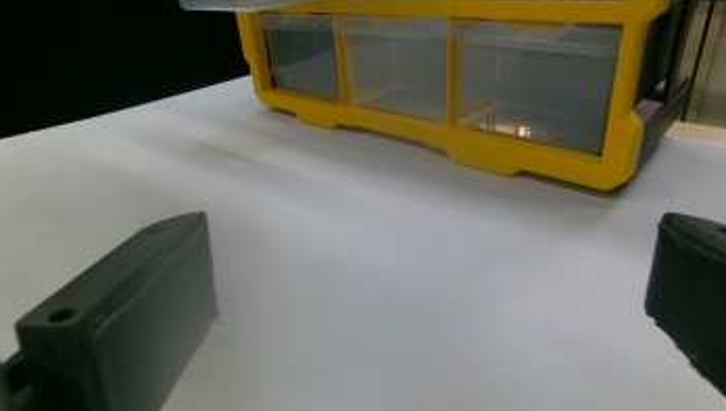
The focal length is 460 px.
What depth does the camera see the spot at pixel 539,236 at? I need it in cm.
25.4 centimetres
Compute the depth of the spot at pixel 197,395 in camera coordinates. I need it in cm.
18.3 centimetres
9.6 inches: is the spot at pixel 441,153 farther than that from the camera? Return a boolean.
True
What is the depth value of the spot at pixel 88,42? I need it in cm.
90.3 centimetres
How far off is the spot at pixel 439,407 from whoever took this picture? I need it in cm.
16.6 centimetres
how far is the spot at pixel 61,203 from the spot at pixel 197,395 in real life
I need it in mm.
241 millimetres
